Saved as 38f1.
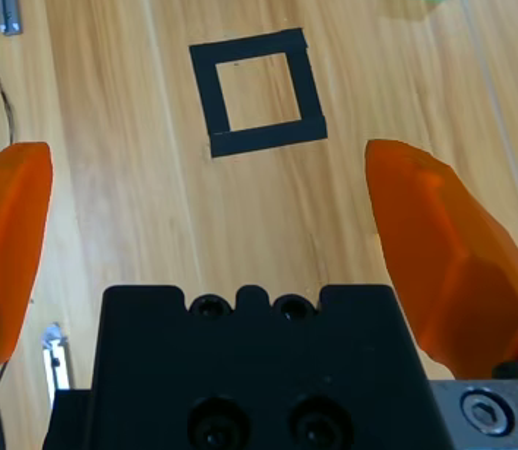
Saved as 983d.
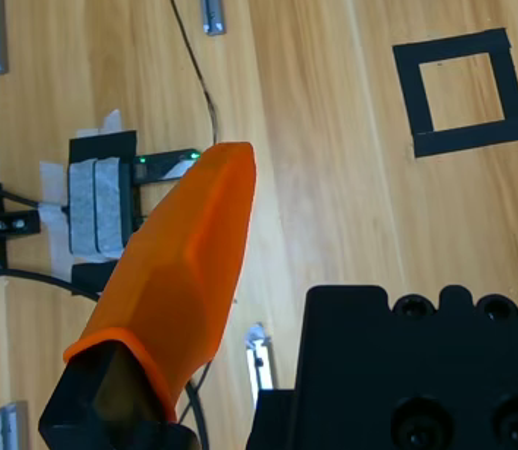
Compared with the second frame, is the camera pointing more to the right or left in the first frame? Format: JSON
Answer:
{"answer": "right"}
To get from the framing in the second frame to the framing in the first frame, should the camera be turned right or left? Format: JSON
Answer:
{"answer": "right"}
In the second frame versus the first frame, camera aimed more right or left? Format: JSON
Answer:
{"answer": "left"}
